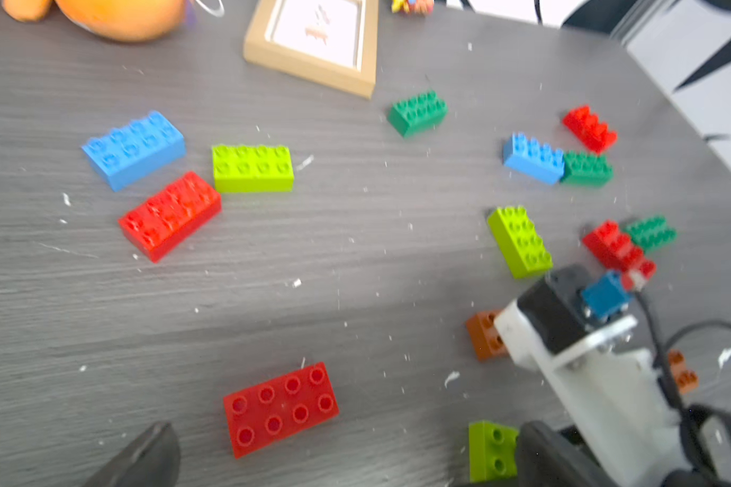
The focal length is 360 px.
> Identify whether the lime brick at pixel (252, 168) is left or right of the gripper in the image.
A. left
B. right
A.
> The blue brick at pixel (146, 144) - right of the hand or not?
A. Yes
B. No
B.
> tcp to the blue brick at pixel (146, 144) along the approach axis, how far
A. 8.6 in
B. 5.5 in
A.
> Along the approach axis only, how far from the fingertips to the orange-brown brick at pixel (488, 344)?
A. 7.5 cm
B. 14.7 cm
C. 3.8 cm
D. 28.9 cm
B.
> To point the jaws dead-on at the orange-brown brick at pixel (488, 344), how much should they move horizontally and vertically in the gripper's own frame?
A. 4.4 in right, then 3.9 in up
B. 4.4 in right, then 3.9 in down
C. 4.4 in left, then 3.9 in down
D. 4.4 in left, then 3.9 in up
B.
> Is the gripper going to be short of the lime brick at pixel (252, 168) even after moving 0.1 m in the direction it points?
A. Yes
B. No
A.
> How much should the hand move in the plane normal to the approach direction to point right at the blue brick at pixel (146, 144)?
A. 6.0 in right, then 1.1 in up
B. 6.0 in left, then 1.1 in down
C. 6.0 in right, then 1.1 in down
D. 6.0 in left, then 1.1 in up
D.
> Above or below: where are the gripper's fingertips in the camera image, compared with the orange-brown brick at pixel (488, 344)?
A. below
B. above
A.
